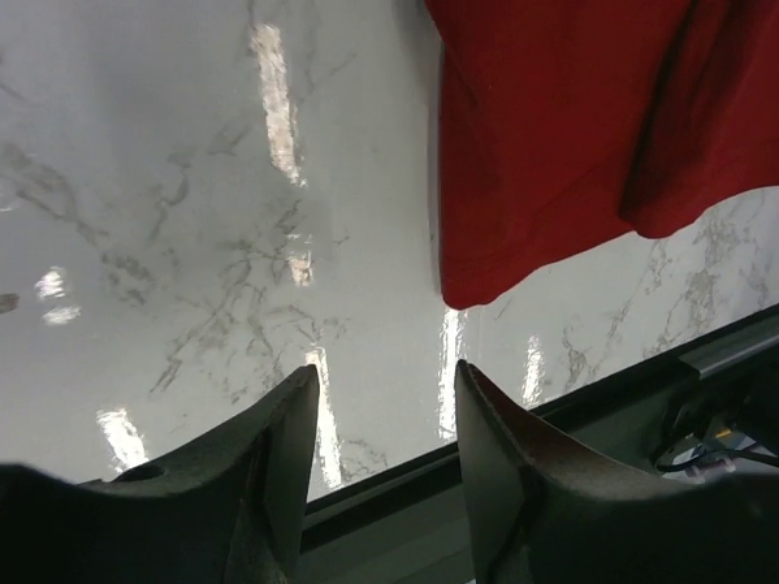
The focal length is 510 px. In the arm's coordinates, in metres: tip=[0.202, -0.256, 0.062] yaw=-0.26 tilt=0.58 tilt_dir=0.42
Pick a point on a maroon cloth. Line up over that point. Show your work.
Maroon cloth: at (600, 120)
Spot straight below the gripper: (320, 300)
Error right in the image ~ 0.114 m
Error up in the image ~ 0.057 m
Image right, in the arm's axes = (cos(yaw), sin(yaw)) = (cos(-0.26), sin(-0.26)) = (0.966, -0.257)
Image up, in the arm's axes = (-sin(yaw), cos(yaw)) = (0.257, 0.966)
Move = error right * image right + error up * image up = 0.114 * (0.966, -0.257) + 0.057 * (0.257, 0.966) = (0.125, 0.026) m
New position = tip + move = (0.202, -0.256) + (0.125, 0.026) = (0.327, -0.230) m
Distance to move = sqrt(0.125**2 + 0.026**2) = 0.128 m
Already lined up (within 0.02 m)? 0.128 >= 0.02, so no
